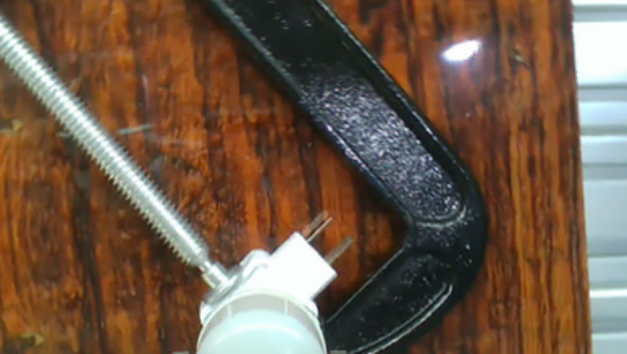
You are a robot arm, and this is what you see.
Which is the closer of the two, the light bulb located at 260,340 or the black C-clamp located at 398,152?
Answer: The light bulb
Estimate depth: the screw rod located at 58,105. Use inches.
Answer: 12.7in
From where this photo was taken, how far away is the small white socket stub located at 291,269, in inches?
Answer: 13.7in
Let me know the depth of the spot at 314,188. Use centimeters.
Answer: 36.4cm
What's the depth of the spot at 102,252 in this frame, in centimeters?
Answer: 35.2cm
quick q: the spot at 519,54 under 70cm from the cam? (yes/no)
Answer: Yes
